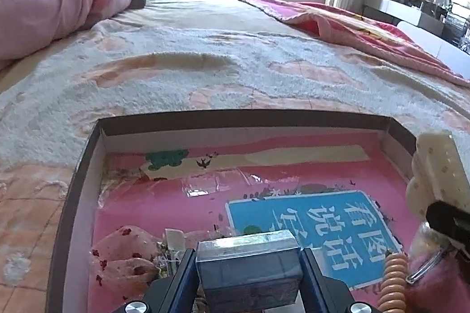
How much jaw opening does the small blue box require? Tell me briefly.
0.040 metres wide.
Depth to the small blue box, please. Answer in a sentence.
The camera is 0.105 metres from the small blue box.
